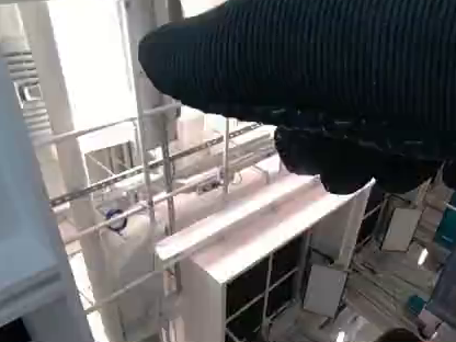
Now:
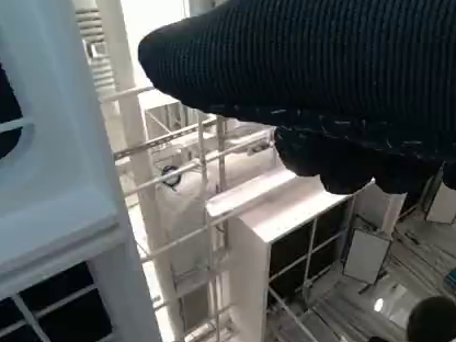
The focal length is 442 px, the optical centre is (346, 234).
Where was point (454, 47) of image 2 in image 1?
on the gripper
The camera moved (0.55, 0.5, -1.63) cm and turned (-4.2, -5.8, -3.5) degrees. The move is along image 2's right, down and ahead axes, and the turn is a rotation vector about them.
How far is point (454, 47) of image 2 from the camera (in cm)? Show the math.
Same point in image 1: it moves with the camera, so can't triangulate
Depth by eye: about 5.9 cm
